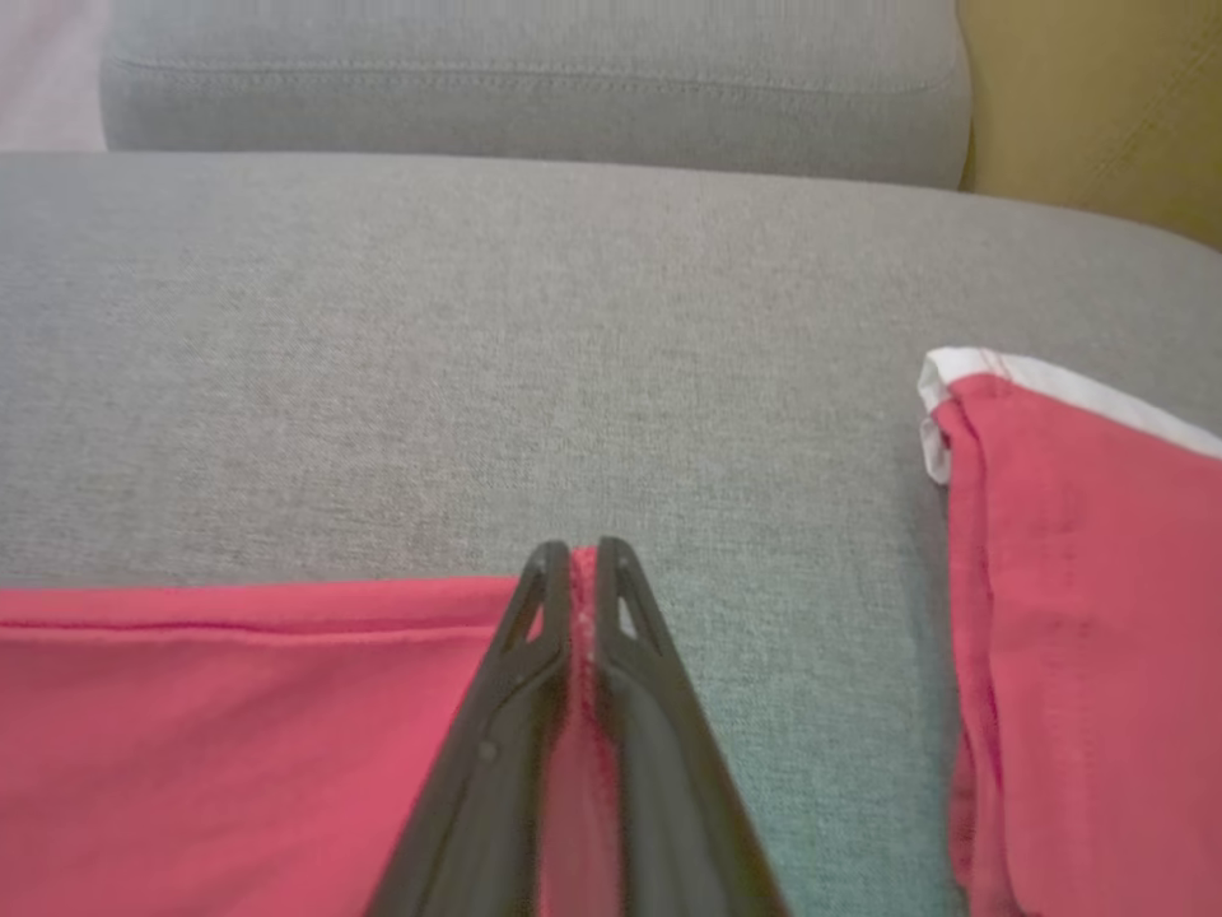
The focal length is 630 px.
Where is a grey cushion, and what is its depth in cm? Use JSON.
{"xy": [744, 84], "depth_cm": 34.0}
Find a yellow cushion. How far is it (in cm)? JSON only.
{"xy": [1179, 116], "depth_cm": 29.2}
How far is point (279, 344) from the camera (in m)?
0.195
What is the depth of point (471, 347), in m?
0.197
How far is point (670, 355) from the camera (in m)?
0.199
